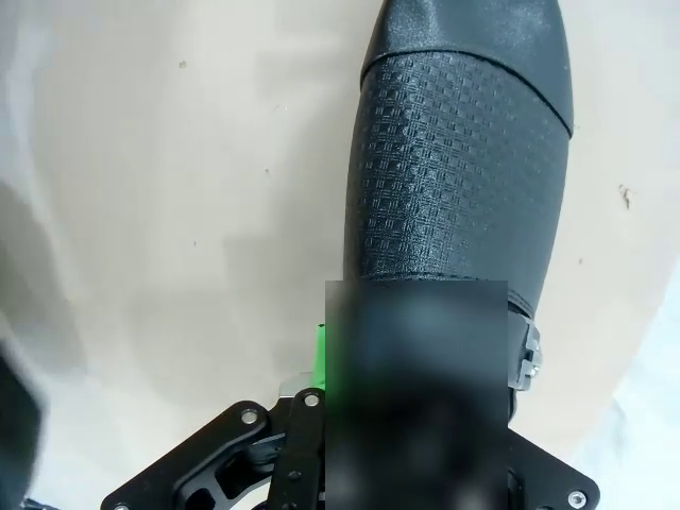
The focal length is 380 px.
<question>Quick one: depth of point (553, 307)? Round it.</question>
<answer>About 20 centimetres.</answer>
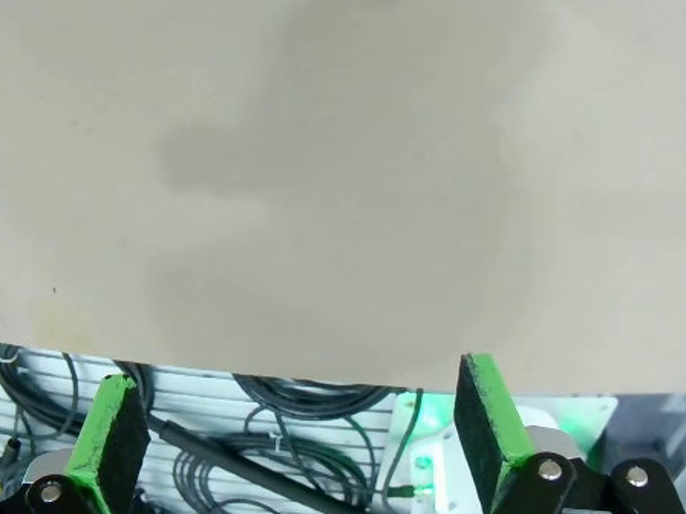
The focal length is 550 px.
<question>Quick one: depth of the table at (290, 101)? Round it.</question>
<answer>About 24 centimetres.</answer>
